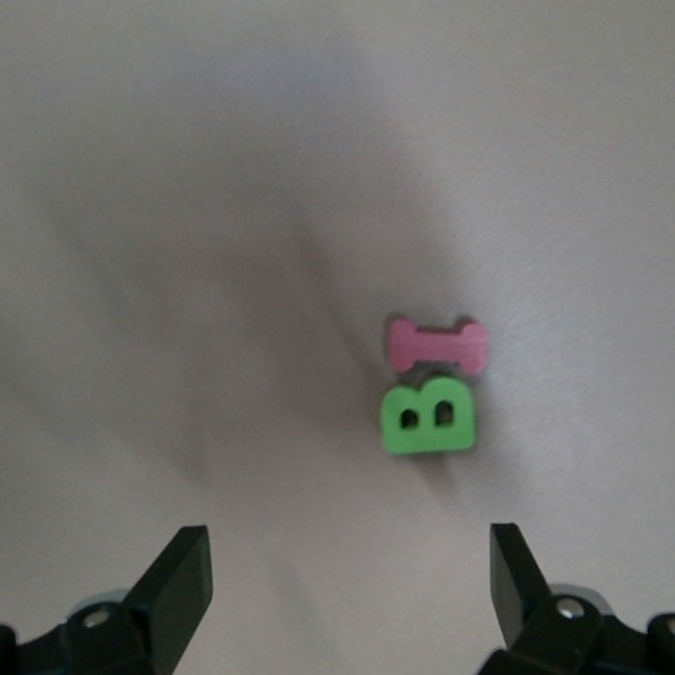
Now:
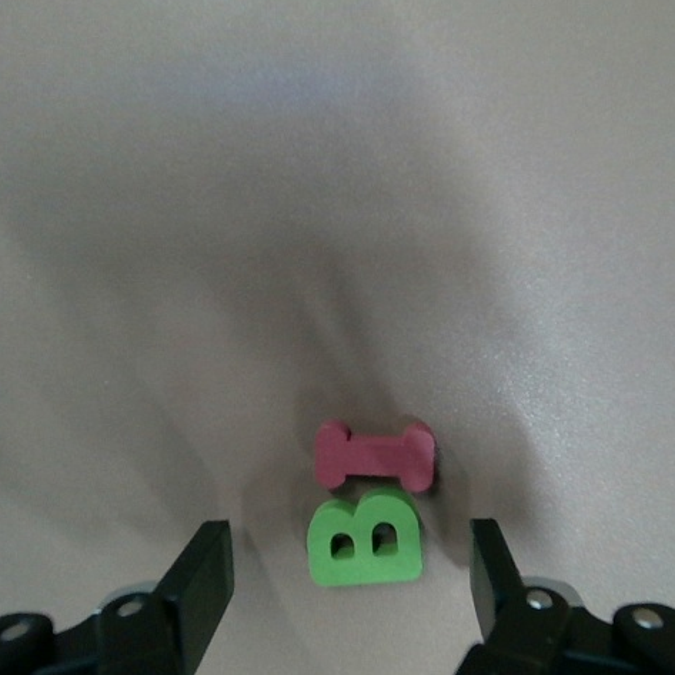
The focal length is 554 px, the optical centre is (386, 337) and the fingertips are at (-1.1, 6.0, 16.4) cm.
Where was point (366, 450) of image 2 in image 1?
[430, 341]
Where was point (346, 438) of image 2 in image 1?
[412, 333]
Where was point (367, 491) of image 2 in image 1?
[431, 374]
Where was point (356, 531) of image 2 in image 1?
[421, 407]
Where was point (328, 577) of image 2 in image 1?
[397, 445]
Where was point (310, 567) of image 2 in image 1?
[382, 436]
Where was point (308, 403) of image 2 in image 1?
[381, 303]
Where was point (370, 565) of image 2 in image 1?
[432, 436]
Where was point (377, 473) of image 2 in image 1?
[439, 359]
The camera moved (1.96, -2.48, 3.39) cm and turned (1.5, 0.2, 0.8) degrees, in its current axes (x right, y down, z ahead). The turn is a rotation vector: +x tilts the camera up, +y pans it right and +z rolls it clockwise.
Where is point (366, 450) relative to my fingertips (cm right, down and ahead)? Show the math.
Match in image 1: (430, 341)
Lens distortion: small
With the camera's turn undone = (430, 341) rotated by (-1.5, -0.2, -0.8) degrees = (428, 355)
Parallax in y = 355 - 450 = -95 px
Pixels from centre = 355 - 337 = 18 px
Depth = (focal length · move down - pixels from centre · move ahead) / parallax = (554 · (-2.48) - 18 · 3.39) / (-95) = (-1373.92 - 61.02) / (-95) = -1434.94 / (-95) = 15.1 cm
Right of the camera = (x - centre x) · depth / focal length = (366 - 386) · 15.1 / 554 = -0.5 cm
Down from the camera = (y - centre y) · depth / focal length = (450 - 337) · 15.1 / 554 = 3.1 cm
Offset = (right, down, depth) - fingertips = (-0.5, 3.1, 15.1) - (-1.1, 6.0, 16.4) = (0.6, -2.9, -1.3) cm
Between the fingers? no
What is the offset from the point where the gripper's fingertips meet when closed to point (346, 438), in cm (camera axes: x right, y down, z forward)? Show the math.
Match in image 1: (412, 333)
Lens distortion: small
With the camera's turn undone = (412, 333) rotated by (-1.5, -0.2, -0.8) degrees = (410, 347)
Parallax in y = 347 - 438 = -91 px
Pixels from centre = 347 - 337 = 10 px
Depth = (focal length · move down - pixels from centre · move ahead) / parallax = (554 · (-2.48) - 10 · 3.39) / (-91) = (-1373.92 - 33.9) / (-91) = -1407.82 / (-91) = 15.5 cm
Right of the camera = (x - centre x) · depth / focal length = (346 - 386) · 15.5 / 554 = -1.1 cm
Down from the camera = (y - centre y) · depth / focal length = (438 - 337) · 15.5 / 554 = 2.8 cm
Offset = (right, down, depth) - fingertips = (-1.1, 2.8, 15.5) - (-1.1, 6.0, 16.4) = (0.0, -3.2, -0.9) cm
Between the fingers? no
